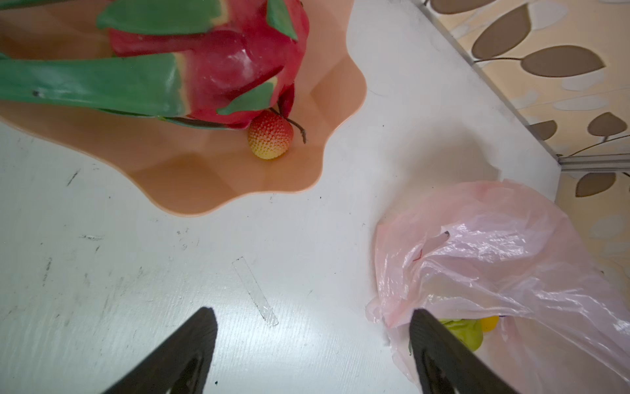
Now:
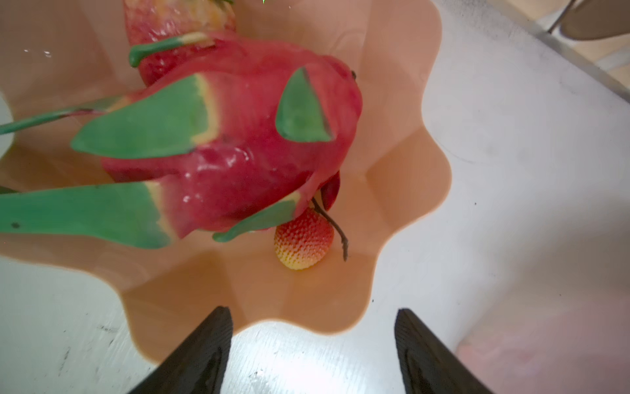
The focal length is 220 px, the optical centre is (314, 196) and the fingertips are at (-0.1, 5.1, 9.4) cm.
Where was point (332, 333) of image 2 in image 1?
[299, 190]
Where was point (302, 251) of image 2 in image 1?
[274, 140]
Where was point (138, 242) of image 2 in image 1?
[159, 108]
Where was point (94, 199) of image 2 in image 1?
[120, 69]
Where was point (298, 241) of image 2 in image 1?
[270, 132]
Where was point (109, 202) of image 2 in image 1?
[136, 71]
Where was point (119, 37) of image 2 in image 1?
out of view
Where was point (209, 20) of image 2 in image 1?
out of view
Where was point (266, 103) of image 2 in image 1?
[253, 5]
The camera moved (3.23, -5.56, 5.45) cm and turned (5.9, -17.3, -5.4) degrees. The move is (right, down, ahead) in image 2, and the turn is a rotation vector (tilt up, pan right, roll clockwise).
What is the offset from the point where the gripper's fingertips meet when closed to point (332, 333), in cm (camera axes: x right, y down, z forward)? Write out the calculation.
In image 1: (299, 190)
Lens distortion: small, but non-square pixels can throw off triangulation
Depth ≈ 12.2 cm
Right of the camera ≈ 1.0 cm
Down from the camera ≈ 7.1 cm
Offset = (right, down, depth) - fingertips = (1.0, 7.1, 12.2) - (-0.1, 5.1, 9.4) = (1.1, 2.0, 2.8) cm
If I closed now, would that point be between the fingertips? no
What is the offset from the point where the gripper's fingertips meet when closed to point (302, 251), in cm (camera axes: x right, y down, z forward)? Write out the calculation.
In image 1: (274, 140)
Lens distortion: small, but non-square pixels can throw off triangulation
Depth ≈ 13.8 cm
Right of the camera ≈ -0.7 cm
Down from the camera ≈ 3.2 cm
Offset = (right, down, depth) - fingertips = (-0.7, 3.2, 13.8) - (-0.1, 5.1, 9.4) = (-0.6, -1.9, 4.4) cm
If I closed now, would that point be between the fingertips? no
